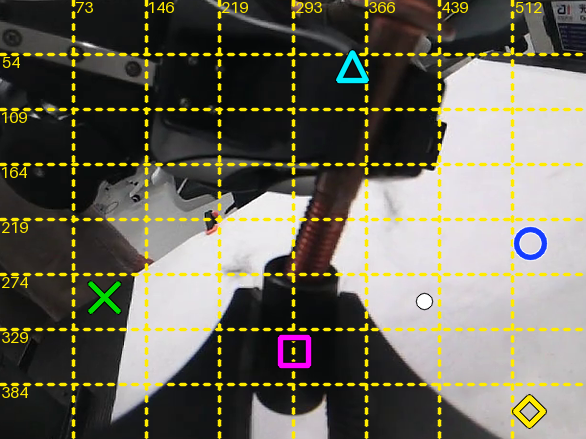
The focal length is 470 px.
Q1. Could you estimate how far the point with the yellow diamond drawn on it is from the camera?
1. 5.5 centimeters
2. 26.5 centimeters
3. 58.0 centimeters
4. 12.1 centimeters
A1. 2

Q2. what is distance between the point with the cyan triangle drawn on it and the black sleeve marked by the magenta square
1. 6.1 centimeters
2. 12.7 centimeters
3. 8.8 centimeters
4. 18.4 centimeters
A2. 1

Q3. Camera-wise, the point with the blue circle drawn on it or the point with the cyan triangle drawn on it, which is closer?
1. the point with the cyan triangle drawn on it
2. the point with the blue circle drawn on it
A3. 1

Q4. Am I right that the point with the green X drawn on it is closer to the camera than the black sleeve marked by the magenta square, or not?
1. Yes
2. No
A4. 2

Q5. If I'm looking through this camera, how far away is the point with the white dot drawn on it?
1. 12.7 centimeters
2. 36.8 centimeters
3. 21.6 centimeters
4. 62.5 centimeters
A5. 2

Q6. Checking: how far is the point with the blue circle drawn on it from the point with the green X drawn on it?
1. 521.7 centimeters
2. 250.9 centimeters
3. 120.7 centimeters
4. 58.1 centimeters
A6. 4

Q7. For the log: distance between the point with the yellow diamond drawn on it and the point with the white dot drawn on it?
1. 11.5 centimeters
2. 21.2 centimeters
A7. 1

